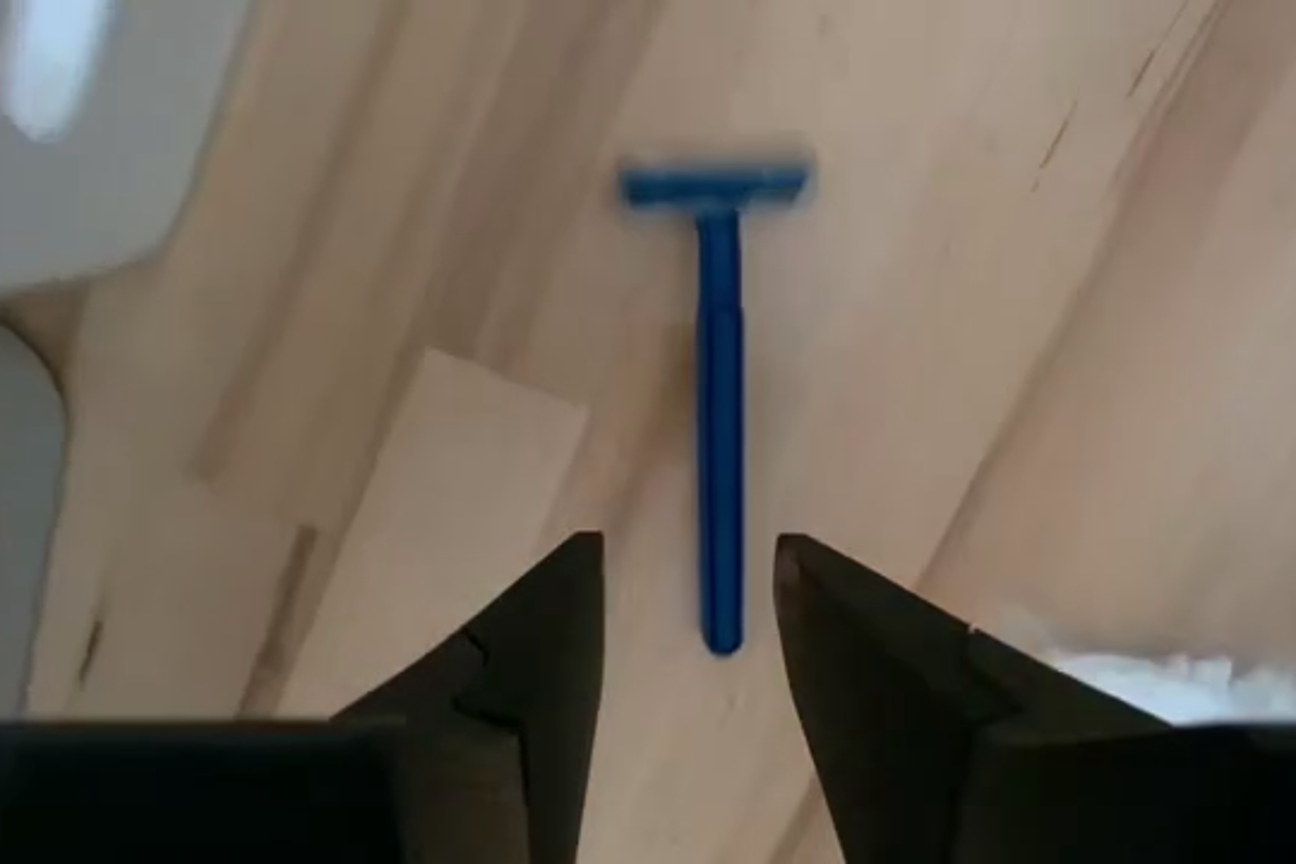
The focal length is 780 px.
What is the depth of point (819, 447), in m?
0.19
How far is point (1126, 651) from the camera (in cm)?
20.2
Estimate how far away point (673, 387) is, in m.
0.18
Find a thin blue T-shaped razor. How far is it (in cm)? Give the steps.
Position in the image: (709, 190)
Edges: (716, 164), (716, 654)
Size in the image = 654 − 164 = 490 px
True size ≈ 11.3 cm
Depth = focal length × true size ÷ size in the image = 780 × 11.3 ÷ 490 = 18.0 cm
